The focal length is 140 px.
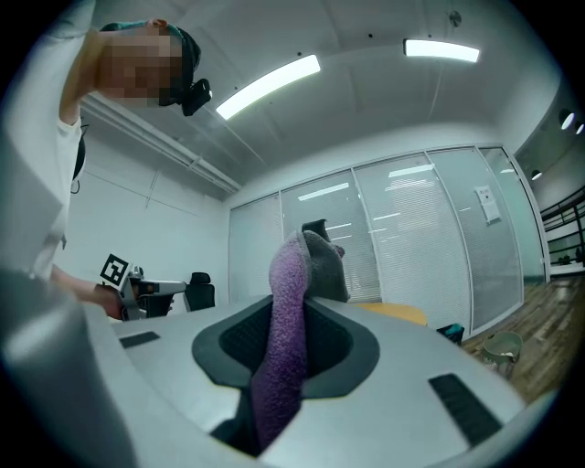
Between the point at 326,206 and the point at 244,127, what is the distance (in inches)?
78.63

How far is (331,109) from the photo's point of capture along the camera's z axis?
1.839m

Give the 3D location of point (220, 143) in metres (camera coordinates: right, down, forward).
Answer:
(-1.266, -1.553, 2.071)

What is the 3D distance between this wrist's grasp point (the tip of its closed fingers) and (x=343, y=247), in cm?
152.7

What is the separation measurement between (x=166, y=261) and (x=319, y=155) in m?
2.666

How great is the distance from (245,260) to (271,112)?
250.2cm

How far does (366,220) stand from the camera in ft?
4.733

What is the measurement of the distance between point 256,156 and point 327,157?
1461 millimetres

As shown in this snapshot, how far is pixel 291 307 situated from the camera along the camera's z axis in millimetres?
88

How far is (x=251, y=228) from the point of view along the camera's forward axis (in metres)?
2.143

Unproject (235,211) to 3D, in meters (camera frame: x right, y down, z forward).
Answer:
(-1.027, -0.345, 2.407)

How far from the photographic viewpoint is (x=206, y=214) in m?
2.227

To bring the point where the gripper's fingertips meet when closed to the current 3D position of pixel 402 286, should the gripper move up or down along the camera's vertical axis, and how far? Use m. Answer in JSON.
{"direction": "down", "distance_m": 0.525}

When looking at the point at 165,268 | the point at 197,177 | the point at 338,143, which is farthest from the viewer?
the point at 197,177

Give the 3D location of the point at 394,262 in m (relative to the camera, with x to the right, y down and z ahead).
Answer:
(1.078, 0.340, 1.221)

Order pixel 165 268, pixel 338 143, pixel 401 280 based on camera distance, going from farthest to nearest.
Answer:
pixel 338 143
pixel 165 268
pixel 401 280

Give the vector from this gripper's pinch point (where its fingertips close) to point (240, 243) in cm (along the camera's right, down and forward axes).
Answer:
(-81.8, 16.4, 205.8)

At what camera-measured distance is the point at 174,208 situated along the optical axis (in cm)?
170.9

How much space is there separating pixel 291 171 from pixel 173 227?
198.3 centimetres

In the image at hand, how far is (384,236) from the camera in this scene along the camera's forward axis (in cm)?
132.5

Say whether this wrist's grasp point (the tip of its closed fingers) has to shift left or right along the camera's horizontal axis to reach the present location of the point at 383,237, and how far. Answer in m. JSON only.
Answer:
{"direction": "right", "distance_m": 1.007}

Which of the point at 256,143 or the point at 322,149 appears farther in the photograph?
the point at 256,143

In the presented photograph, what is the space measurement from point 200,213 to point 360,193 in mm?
2500

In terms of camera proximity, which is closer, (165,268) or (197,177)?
(165,268)

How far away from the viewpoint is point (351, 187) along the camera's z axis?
1.610 meters

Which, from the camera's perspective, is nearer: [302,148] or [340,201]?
[340,201]

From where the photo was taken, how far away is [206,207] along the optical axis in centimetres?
226.2
